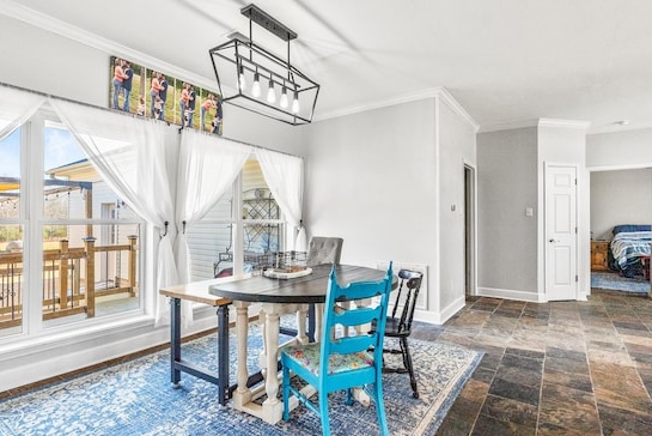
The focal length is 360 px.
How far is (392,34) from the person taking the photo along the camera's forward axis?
2.98m

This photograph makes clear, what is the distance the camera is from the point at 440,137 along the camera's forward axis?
4.33 meters

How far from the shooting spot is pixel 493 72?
377 cm

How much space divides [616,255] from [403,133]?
6659mm

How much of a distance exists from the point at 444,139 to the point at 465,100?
62cm

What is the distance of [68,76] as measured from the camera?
9.03 ft

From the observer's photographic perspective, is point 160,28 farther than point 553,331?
No

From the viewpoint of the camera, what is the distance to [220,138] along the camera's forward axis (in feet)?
12.9

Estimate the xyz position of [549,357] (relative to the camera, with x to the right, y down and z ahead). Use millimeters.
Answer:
(1997, 1254, 3288)

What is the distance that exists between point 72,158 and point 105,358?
5.66 feet

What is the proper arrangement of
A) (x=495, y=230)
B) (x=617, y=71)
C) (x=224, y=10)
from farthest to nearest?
(x=495, y=230), (x=617, y=71), (x=224, y=10)

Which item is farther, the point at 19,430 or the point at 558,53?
the point at 558,53

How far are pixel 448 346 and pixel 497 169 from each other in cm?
344

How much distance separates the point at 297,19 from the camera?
2.70 meters

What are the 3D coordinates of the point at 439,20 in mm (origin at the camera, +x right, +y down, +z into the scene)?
(851, -1486, 2795)

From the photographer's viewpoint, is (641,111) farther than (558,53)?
Yes

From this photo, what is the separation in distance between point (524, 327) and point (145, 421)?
397cm

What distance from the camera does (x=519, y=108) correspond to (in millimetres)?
4934

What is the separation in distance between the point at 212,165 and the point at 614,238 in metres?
9.20

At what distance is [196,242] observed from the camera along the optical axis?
3990 mm

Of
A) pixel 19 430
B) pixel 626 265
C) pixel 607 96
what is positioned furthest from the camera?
pixel 626 265

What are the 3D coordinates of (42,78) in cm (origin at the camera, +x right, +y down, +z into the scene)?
(-213, -105, 261)

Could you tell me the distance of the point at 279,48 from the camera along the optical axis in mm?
3170
